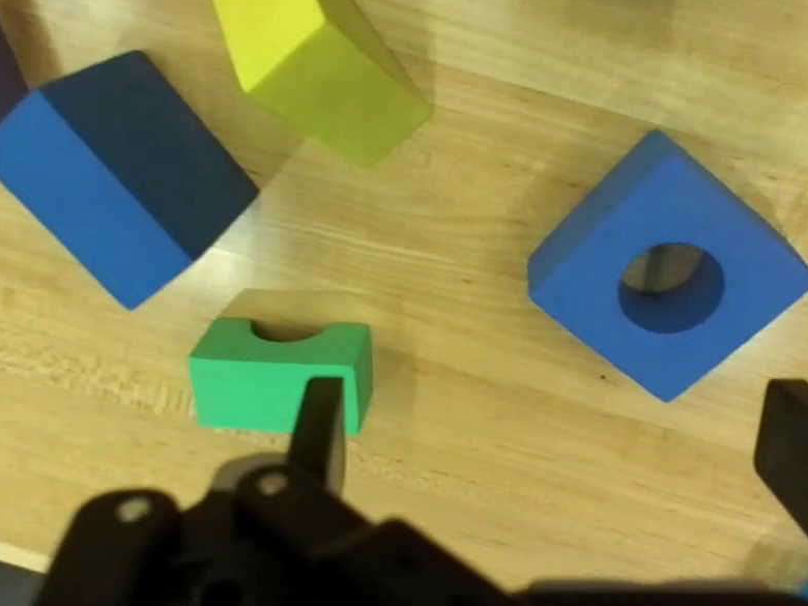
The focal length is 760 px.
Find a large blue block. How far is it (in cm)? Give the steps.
Pixel: (667, 333)
Edge pixels: (585, 199), (739, 346)
Apparent size = sqrt((739 - 585)**2 + (346 - 199)**2) = 213 px
Real size ~ 8.3 cm
Distance = focal length * real size / apparent size = 760 * 8.3 / 213 = 29.6 cm
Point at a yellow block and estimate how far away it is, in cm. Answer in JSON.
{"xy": [317, 68], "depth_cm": 25.8}
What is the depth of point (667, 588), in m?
0.096
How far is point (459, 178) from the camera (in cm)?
31.7
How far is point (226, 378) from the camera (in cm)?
33.6
